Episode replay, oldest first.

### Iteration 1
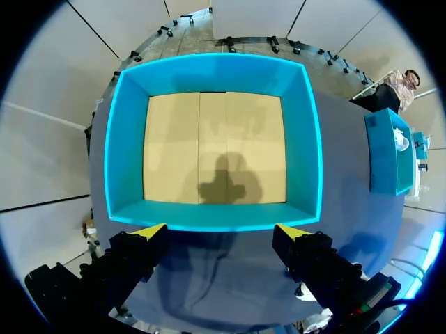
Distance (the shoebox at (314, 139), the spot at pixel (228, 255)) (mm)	335

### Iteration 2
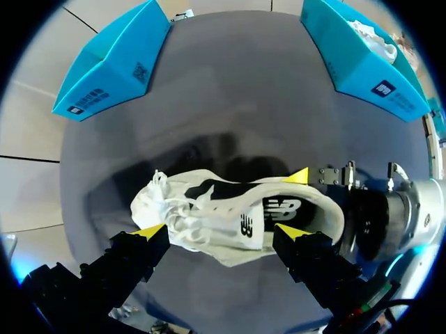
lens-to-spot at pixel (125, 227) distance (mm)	263
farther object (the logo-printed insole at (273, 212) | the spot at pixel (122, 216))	spot at pixel (122, 216)
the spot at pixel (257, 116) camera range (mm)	226

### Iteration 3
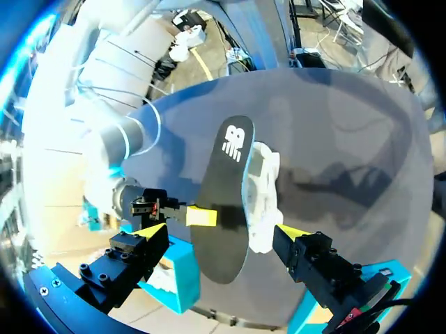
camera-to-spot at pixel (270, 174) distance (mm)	312
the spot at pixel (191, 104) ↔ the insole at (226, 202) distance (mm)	490

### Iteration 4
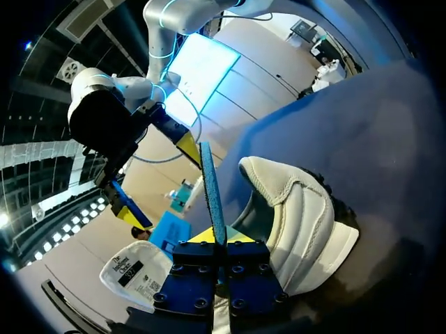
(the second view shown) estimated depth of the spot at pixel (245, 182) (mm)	225

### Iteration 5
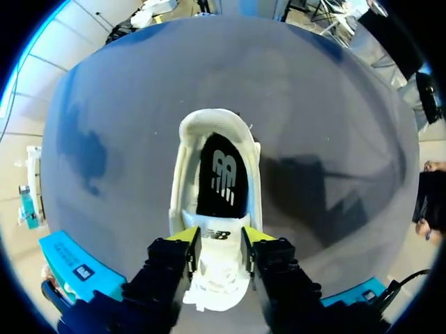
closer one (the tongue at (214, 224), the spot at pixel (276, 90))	tongue at (214, 224)
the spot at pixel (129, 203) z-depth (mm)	217
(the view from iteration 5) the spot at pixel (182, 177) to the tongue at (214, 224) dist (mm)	48
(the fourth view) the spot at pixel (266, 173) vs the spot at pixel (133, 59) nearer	spot at pixel (266, 173)
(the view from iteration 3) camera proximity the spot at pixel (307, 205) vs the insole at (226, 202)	insole at (226, 202)
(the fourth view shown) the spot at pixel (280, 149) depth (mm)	340
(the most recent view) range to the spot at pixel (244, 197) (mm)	156
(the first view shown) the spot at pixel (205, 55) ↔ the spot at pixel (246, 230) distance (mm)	298
